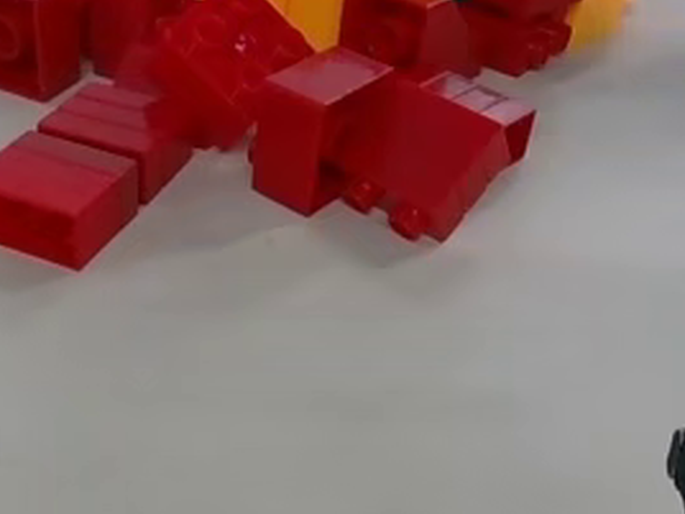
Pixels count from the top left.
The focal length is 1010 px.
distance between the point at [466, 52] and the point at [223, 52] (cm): 8
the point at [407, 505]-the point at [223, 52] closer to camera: point at [407, 505]
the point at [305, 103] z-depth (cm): 23
